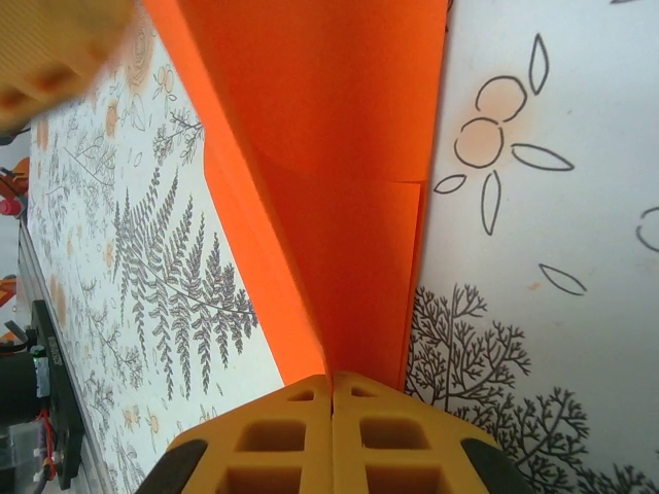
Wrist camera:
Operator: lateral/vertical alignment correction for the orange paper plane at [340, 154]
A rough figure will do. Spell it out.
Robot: Right: one millimetre, up: fifty-one millimetres.
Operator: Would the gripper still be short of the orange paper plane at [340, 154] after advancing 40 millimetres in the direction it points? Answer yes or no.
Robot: No.
